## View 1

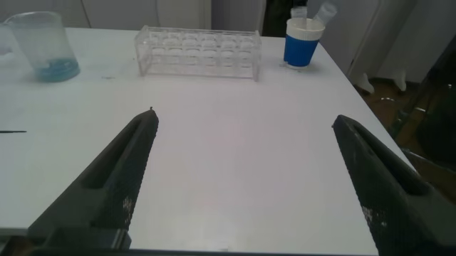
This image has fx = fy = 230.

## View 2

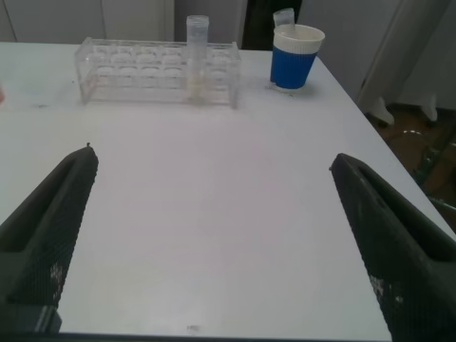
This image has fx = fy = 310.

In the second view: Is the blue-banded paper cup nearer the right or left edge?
Right.
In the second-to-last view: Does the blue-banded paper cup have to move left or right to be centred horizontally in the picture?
Left.
